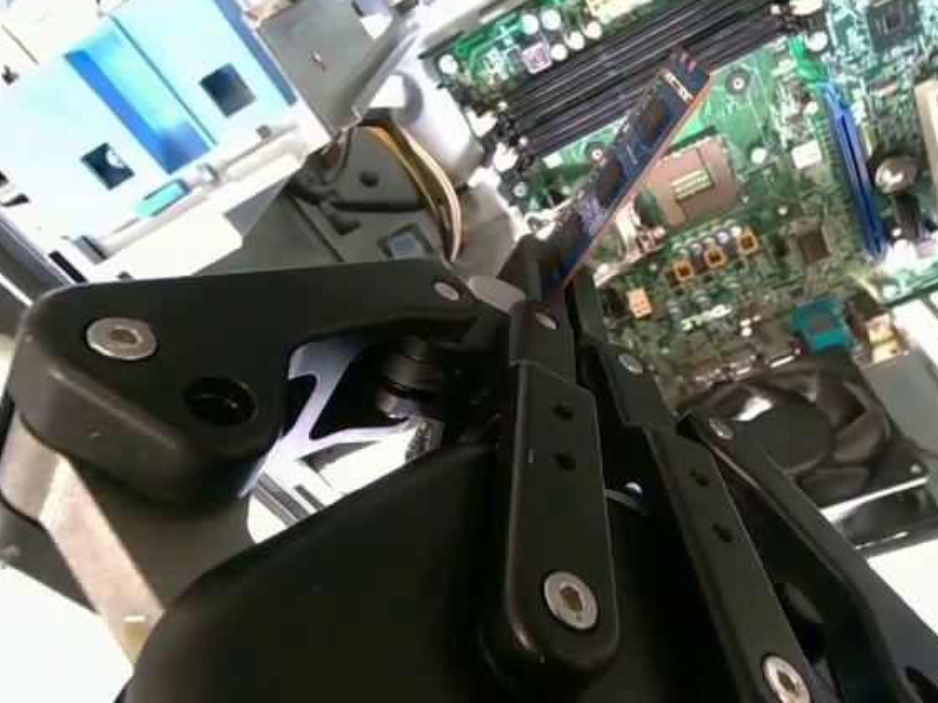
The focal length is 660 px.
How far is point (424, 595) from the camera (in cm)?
6.4
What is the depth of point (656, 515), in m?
0.085
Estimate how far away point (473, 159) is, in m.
0.344
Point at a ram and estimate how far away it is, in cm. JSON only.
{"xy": [641, 142], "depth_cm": 13.6}
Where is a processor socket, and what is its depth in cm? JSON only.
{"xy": [690, 177], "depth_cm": 34.2}
